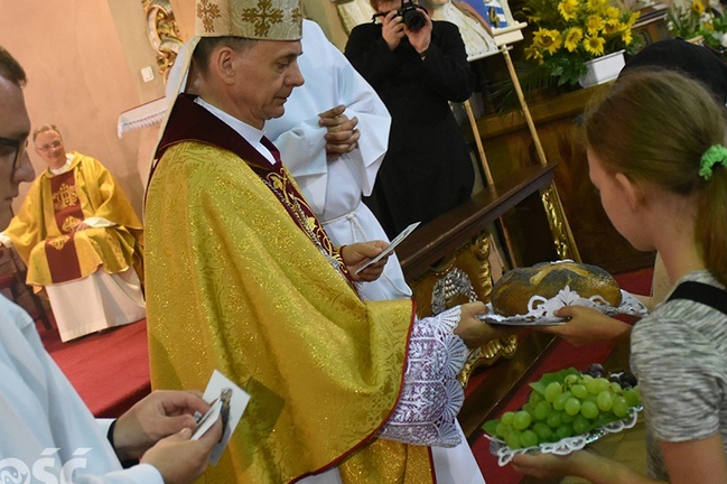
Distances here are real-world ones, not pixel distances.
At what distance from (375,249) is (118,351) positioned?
378 cm

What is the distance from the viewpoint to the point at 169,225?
6.97 feet

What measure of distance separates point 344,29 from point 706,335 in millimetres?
4972

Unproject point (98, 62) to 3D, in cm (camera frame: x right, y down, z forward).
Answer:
(-256, -173, 813)

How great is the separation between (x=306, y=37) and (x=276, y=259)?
1.12m

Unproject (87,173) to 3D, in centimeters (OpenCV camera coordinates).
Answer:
(-237, -59, 724)

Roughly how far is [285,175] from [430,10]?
3494 millimetres

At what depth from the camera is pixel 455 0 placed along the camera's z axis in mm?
5768

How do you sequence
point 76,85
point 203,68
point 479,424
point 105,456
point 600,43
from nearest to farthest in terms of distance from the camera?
point 105,456 → point 203,68 → point 479,424 → point 600,43 → point 76,85

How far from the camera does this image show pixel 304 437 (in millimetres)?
2006

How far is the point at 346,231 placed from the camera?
288 centimetres

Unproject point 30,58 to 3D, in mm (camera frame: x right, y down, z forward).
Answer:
(-3305, -1820, 8371)

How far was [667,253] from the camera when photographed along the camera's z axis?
1493 mm

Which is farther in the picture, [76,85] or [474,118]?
[76,85]

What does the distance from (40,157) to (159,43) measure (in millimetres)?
1709

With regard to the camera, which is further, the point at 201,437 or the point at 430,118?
the point at 430,118

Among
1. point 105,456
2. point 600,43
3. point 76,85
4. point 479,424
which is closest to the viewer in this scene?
point 105,456

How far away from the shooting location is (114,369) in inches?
198

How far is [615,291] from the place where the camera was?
209 cm

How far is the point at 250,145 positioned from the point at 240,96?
131 millimetres

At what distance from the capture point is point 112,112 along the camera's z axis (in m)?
8.27

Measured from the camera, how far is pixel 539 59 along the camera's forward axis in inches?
250

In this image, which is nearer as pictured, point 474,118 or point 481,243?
point 481,243
